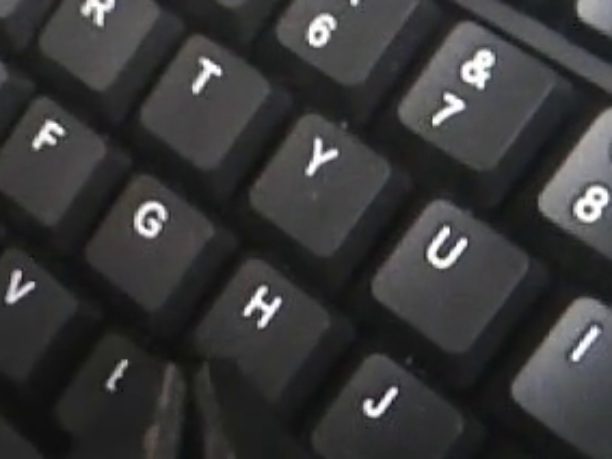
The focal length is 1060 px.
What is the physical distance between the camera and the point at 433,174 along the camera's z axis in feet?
0.431

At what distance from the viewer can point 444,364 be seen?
0.128 m

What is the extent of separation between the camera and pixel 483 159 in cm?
12.8

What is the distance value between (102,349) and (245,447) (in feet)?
0.160

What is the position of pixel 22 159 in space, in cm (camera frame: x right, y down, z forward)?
(-3.9, -1.0, 14.3)

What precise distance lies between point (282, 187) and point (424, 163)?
0.69 inches

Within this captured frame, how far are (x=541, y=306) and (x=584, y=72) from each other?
1.10 inches

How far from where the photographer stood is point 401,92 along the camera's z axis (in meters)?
0.132

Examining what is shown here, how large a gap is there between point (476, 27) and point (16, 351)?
0.239ft

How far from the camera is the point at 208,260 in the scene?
13.6 cm

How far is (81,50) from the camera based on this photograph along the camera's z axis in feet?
0.469

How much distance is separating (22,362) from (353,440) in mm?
46

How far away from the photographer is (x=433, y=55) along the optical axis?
13.1 centimetres

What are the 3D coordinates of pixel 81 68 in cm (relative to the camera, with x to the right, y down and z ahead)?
(-3.1, -2.2, 14.3)

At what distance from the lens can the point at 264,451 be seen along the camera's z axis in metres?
0.094

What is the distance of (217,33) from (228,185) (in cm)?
2.1

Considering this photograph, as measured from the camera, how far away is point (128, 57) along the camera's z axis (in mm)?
141

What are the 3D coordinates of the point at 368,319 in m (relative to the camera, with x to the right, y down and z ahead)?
(0.008, 0.011, 0.132)
